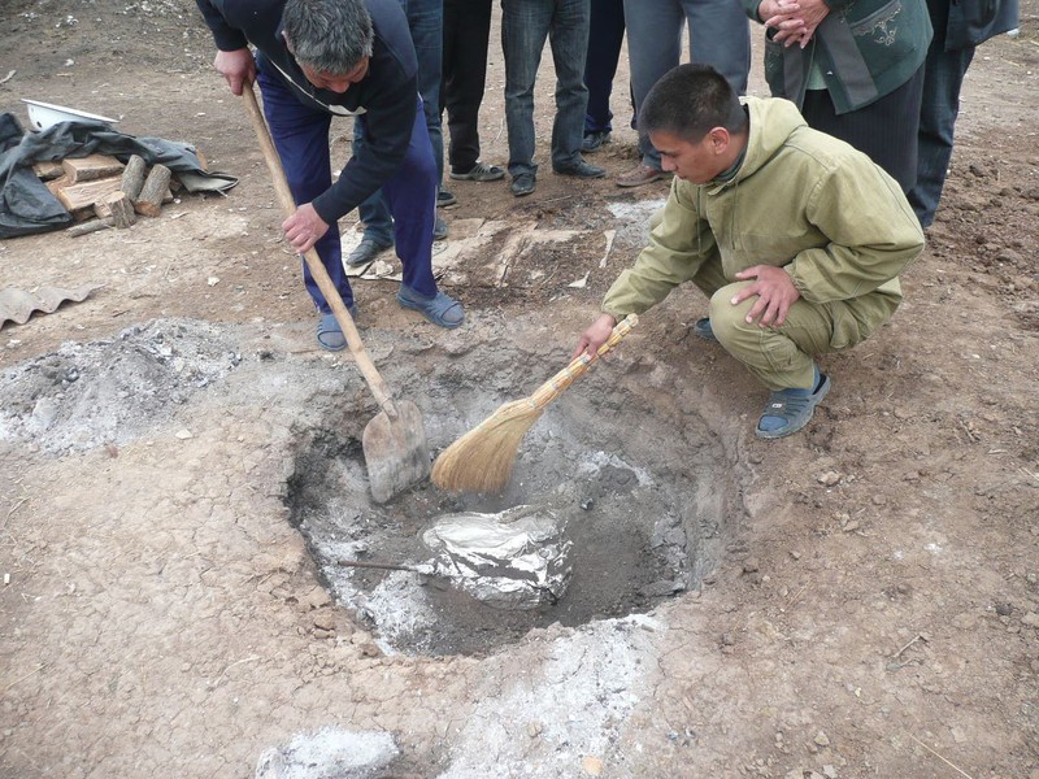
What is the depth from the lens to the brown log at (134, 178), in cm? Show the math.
Edge pixels: (141, 157), (126, 196)
Real size across the view: about 29.8 cm
Size in pixels = sqrt((141 - 126)^2 + (196 - 157)^2) = 42 px
Focal length: about 750 px
Distance from the camera = focal length * real size / size in pixels = 750 * 29.8 / 42 = 532.1 cm
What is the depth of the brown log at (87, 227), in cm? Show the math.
Edge pixels: (67, 233), (112, 220)
Real size across the view: about 31.1 cm
Size in pixels = sqrt((112 - 67)^2 + (233 - 220)^2) = 47 px
Distance from the camera = focal length * real size / size in pixels = 750 * 31.1 / 47 = 496.3 cm
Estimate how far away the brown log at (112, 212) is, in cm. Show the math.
Edge pixels: (93, 209), (135, 209)
Real size across the view: about 27.7 cm
Size in pixels = 135 - 93 = 42 px
Distance from the camera = focal length * real size / size in pixels = 750 * 27.7 / 42 = 494.6 cm
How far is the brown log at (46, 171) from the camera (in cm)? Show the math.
Edge pixels: (34, 171), (64, 171)
Real size across the view: about 21.8 cm
Size in pixels = 64 - 34 = 30 px
Distance from the camera = focal length * real size / size in pixels = 750 * 21.8 / 30 = 545.0 cm
